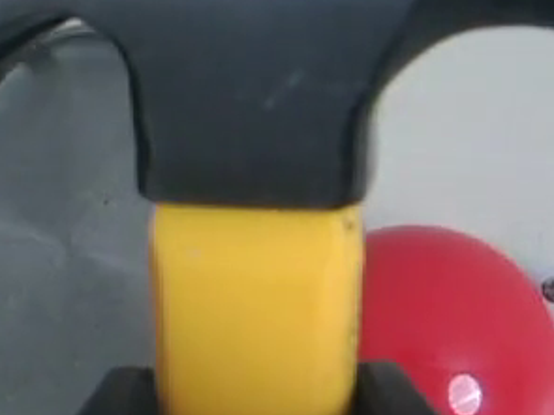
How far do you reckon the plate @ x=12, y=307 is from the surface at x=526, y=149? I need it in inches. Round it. 10 inches
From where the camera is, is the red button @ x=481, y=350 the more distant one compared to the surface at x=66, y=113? no
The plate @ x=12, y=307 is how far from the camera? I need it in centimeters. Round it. 43 centimeters
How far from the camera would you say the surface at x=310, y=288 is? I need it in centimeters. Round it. 9 centimeters
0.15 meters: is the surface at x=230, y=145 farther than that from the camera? no
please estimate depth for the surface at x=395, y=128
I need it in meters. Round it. 0.36 meters
